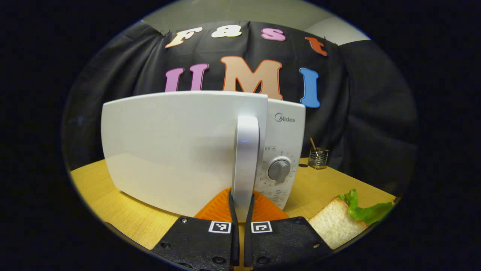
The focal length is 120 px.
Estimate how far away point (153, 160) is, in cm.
13.9
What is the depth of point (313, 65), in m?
0.552
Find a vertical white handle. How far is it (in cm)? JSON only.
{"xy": [246, 143], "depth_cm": 11.3}
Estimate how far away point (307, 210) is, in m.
0.194
